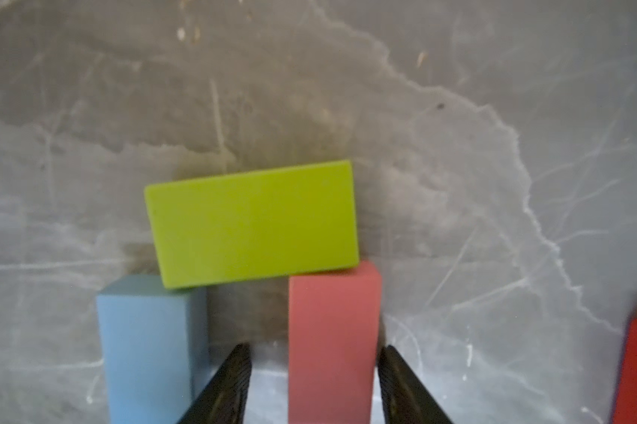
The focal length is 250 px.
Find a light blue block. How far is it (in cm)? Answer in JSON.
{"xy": [148, 350], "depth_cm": 8.1}
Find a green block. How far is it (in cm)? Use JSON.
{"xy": [253, 223], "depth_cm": 7.5}
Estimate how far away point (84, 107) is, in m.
0.082
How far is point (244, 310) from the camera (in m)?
0.095
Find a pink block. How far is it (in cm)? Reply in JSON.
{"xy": [332, 342], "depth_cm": 8.1}
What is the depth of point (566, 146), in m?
0.086
